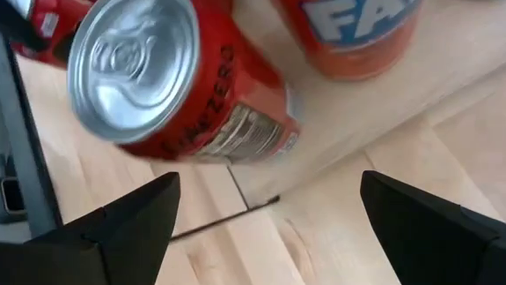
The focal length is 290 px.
Can you say whether moving the gripper left would take it toward the red can located at (179, 94)? Yes.
Give the sideways direction in the photo in which the orange can located at (349, 11) must be moved to align with the gripper. Left.
To place the orange can located at (349, 11) at the red can located at (179, 94), would a person move it down or up in the picture? Down.
